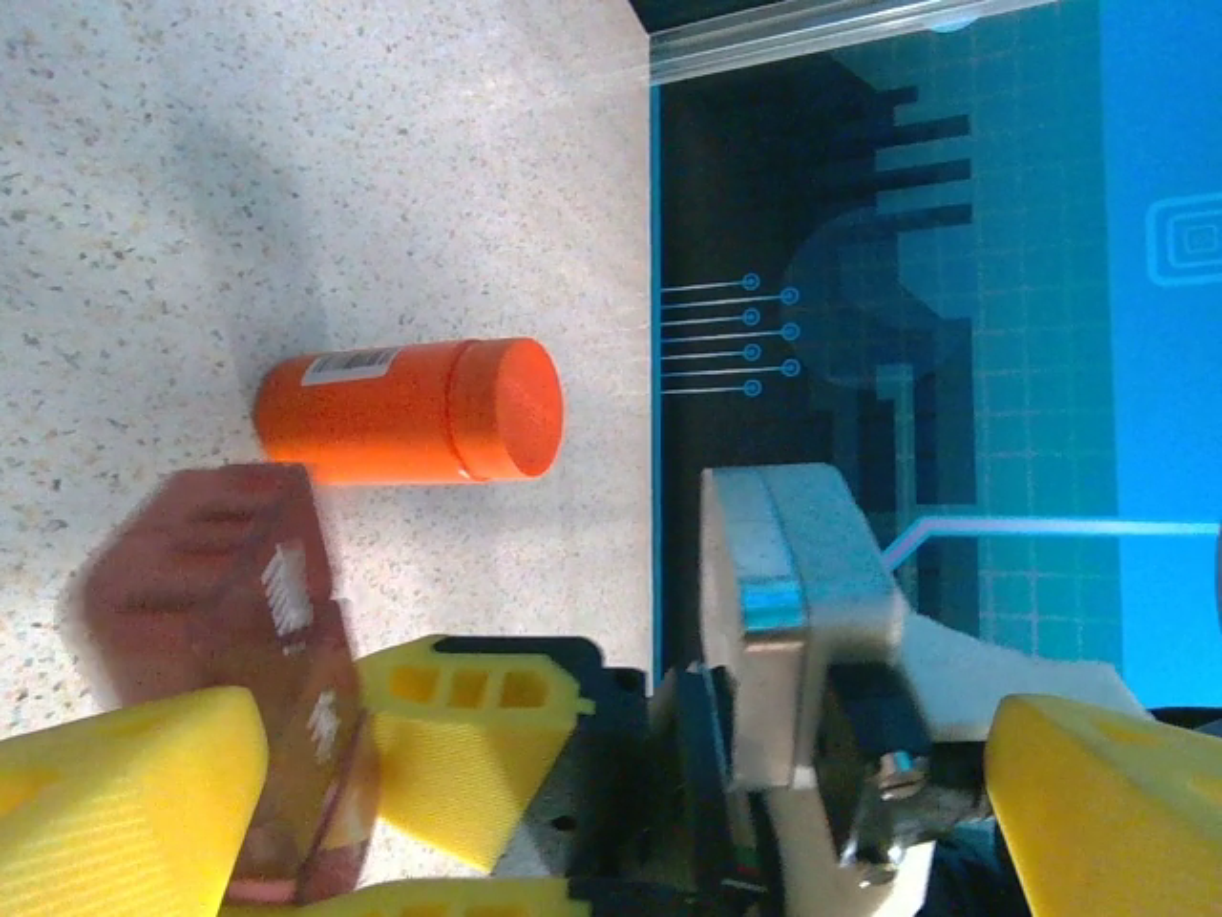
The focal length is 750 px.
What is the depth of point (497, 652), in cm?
16.6
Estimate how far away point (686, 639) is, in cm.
76.7
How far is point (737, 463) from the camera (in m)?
0.760
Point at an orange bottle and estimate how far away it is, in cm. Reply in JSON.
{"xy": [411, 411], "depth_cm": 25.6}
